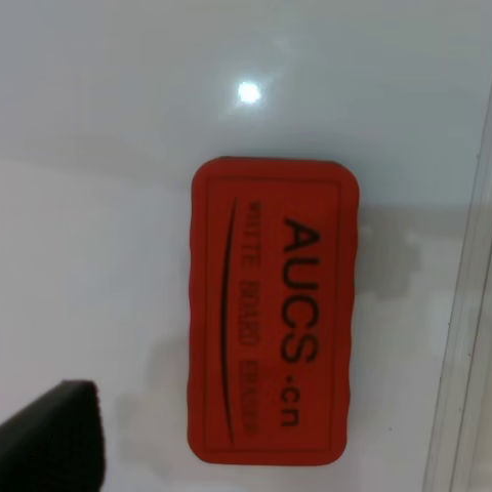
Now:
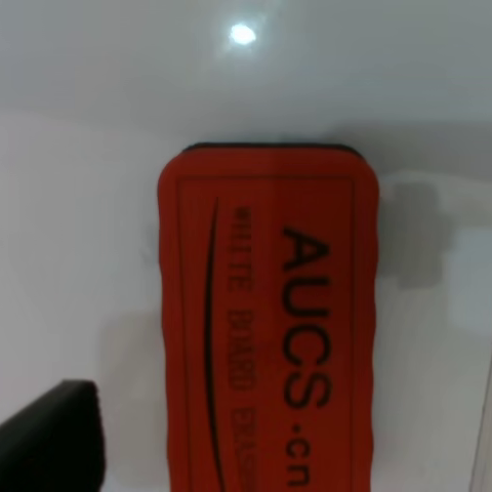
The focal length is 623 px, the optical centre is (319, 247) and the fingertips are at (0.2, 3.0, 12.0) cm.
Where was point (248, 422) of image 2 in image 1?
[252, 372]
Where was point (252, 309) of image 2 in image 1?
[258, 281]
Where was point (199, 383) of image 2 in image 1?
[214, 339]
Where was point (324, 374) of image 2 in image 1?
[313, 336]
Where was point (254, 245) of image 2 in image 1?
[263, 231]
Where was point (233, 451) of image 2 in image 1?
[239, 396]
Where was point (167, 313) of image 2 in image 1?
[193, 282]
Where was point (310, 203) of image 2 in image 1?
[306, 200]
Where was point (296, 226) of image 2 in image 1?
[295, 217]
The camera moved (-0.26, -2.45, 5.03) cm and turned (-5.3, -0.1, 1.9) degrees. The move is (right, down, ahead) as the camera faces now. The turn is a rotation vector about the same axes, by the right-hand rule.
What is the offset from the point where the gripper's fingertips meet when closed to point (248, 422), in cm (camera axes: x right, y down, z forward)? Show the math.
In image 1: (252, 372)
Lens distortion: small
Corrected for the turn = (252, 372) rotated by (5.3, 0.1, -1.9) degrees = (257, 315)
Parallax in y = 315 - 422 = -107 px
Pixels from centre = 315 - 247 = 68 px
Depth = (focal length × move down - pixels from centre × move ahead) / parallax = (623 × (-2.45) - 68 × 5.03) / (-107) = (-1526.35 - 342.04) / (-107) = -1868.39 / (-107) = 17.5 cm
Right of the camera = (x - centre x) × depth / focal length = (248 - 319) × 17.5 / 623 = -2.0 cm
Down from the camera = (y - centre y) × depth / focal length = (422 - 247) × 17.5 / 623 = 4.9 cm
From the fingertips = (right, down, depth) - fingertips = (-2.0, 4.9, 17.5) - (0.2, 3.0, 12.0) = (-2.2, 1.9, 5.5) cm
If I closed now, would that point be between the fingertips? no
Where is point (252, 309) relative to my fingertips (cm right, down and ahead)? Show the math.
In image 1: (258, 281)
Lens distortion: small
Corrected for the turn = (258, 281) rotated by (5.3, 0.1, -1.9) degrees = (259, 225)
Parallax in y = 225 - 309 = -84 px
Pixels from centre = 225 - 247 = -22 px
Depth = (focal length × move down - pixels from centre × move ahead) / parallax = (623 × (-2.45) - (-22) × 5.03) / (-84) = (-1526.35 - (-110.66)) / (-84) = -1415.69 / (-84) = 16.9 cm
Right of the camera = (x - centre x) × depth / focal length = (252 - 319) × 16.9 / 623 = -1.8 cm
Down from the camera = (y - centre y) × depth / focal length = (309 - 247) × 16.9 / 623 = 1.7 cm
From the fingertips = (right, down, depth) - fingertips = (-1.8, 1.7, 16.9) - (0.2, 3.0, 12.0) = (-2.0, -1.3, 4.9) cm
If I closed now, would that point be between the fingertips? no
